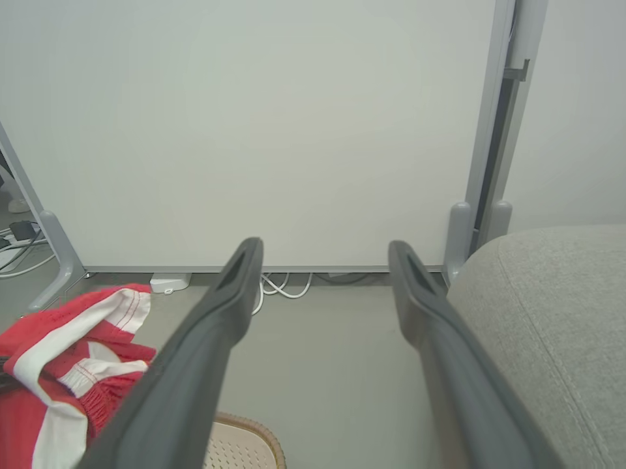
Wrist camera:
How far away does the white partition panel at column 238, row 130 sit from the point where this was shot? 0.617 meters.
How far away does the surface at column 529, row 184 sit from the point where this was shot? 0.602 meters.
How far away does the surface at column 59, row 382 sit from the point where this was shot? 0.221 meters.
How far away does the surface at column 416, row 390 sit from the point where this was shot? 0.557 meters.
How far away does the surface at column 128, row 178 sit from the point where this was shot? 0.702 meters.
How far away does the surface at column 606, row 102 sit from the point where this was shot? 0.505 meters.
